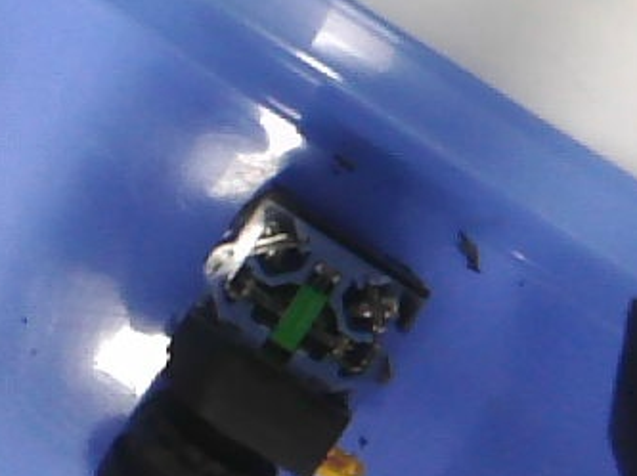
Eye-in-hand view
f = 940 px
depth at the spot at column 152, row 348 = 191 mm
depth at the spot at column 496, row 0 = 183 mm
depth at the spot at column 517, row 276 = 187 mm
depth at the spot at column 98, row 274 = 189 mm
depth at the spot at column 450, row 144 = 156 mm
depth at the spot at column 553, row 335 = 190 mm
camera depth of the spot at column 341, row 463 = 166 mm
